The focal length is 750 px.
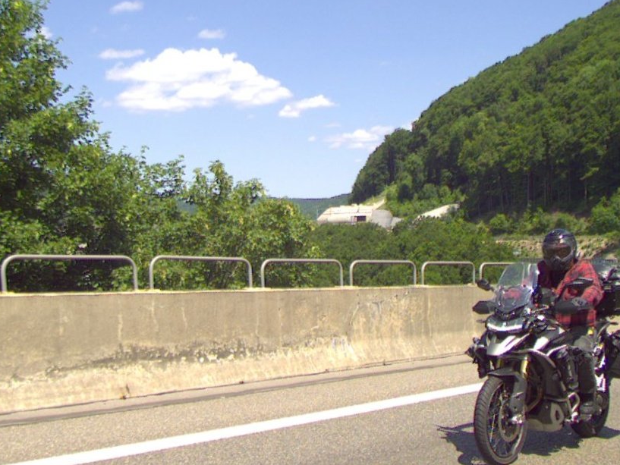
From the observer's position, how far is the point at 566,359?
5.96m

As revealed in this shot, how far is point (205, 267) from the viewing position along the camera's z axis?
17603mm

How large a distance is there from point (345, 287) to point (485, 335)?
4.87m

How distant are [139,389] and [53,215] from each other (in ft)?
25.7

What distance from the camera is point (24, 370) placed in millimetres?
7570

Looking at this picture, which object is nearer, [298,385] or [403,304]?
[298,385]

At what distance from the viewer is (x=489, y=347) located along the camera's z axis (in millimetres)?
6336

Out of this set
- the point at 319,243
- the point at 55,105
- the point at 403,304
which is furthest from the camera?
the point at 319,243

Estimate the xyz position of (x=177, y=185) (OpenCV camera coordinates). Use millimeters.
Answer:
(-3140, -1070, 17701)

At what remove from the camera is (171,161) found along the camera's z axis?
17082mm

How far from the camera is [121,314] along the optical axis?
849 centimetres

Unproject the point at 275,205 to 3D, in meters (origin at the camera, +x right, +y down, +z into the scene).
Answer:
(-0.78, -0.57, 16.51)

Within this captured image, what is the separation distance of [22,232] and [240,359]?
5.71 m

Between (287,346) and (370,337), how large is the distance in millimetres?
1804

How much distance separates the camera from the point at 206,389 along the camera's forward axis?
8825mm

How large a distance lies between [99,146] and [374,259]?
281 inches

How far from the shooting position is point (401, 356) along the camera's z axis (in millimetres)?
11915

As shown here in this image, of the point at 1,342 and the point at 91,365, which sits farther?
the point at 91,365

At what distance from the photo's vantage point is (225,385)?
361 inches

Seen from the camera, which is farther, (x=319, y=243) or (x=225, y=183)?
(x=319, y=243)

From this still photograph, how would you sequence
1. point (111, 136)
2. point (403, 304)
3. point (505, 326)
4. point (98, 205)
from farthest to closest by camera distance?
1. point (111, 136)
2. point (98, 205)
3. point (403, 304)
4. point (505, 326)

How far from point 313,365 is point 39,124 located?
23.6 ft

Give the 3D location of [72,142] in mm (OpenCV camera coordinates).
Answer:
(-5007, -1832, 15526)
